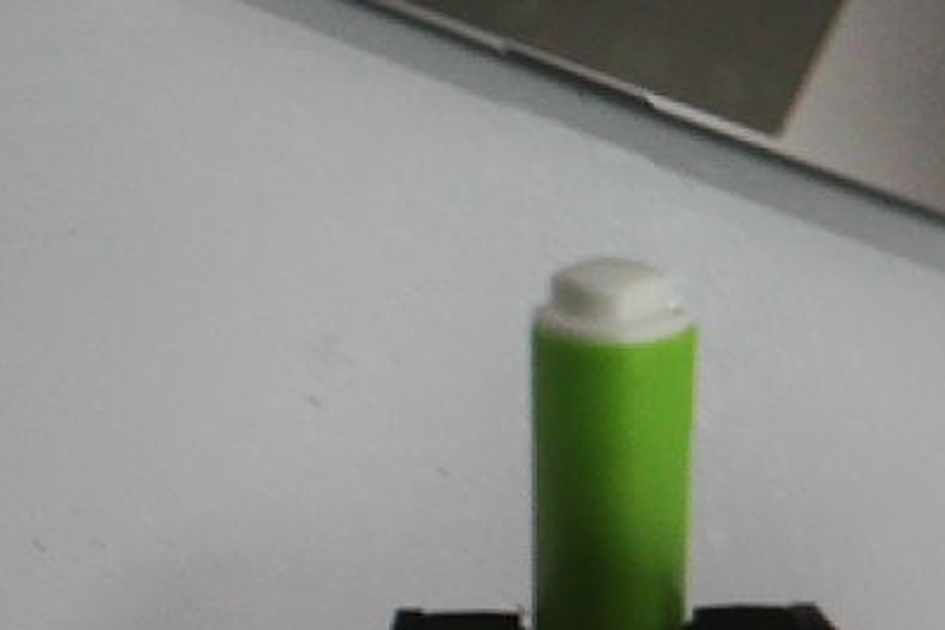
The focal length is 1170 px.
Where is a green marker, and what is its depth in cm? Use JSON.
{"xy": [614, 344], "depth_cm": 9.5}
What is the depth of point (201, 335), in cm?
35.6
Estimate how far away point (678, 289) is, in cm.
35.3
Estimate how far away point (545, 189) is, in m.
0.37
